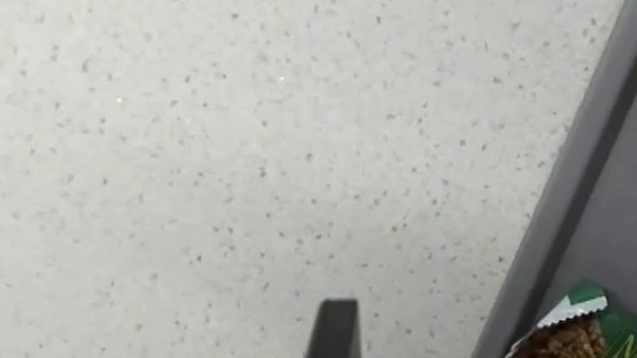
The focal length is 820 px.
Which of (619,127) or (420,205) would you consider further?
(420,205)

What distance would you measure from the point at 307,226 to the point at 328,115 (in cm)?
4.7

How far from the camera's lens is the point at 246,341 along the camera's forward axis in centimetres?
35.7

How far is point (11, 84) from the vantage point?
351mm

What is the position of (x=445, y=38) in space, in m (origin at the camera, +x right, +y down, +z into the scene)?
(0.049, -0.054, 0.317)

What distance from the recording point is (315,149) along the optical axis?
334 millimetres

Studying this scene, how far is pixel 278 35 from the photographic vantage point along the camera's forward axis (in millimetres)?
328

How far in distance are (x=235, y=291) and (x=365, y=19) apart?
0.412 ft

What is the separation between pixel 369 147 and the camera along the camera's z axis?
33.1 centimetres

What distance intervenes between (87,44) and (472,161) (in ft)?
0.521

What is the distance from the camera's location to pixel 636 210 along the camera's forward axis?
0.313m

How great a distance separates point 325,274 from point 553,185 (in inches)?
4.04

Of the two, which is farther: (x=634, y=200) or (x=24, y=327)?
(x=24, y=327)

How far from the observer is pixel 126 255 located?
0.358 meters

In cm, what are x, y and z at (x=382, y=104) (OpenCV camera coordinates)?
(2.6, -2.9, 32.6)

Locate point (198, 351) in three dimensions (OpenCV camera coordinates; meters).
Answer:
(-0.051, 0.075, 0.361)

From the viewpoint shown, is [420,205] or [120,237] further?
[120,237]

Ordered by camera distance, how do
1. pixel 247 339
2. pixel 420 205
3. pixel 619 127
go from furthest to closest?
pixel 247 339 → pixel 420 205 → pixel 619 127

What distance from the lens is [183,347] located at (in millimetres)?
362

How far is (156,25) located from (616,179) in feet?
0.623

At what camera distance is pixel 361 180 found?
1.095 ft

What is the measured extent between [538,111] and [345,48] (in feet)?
0.260

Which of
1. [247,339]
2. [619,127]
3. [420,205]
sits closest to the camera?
[619,127]
